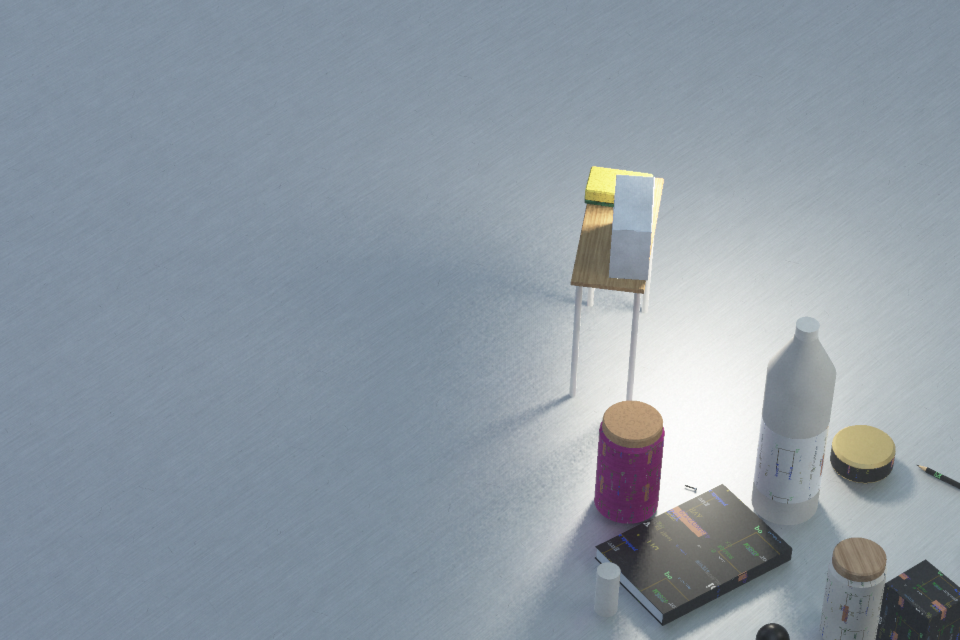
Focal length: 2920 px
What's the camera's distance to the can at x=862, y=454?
about 3.88 metres
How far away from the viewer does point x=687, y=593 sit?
about 3.70 metres
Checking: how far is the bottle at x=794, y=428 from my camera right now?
about 3.71 metres
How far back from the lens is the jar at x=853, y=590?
about 3.58 metres
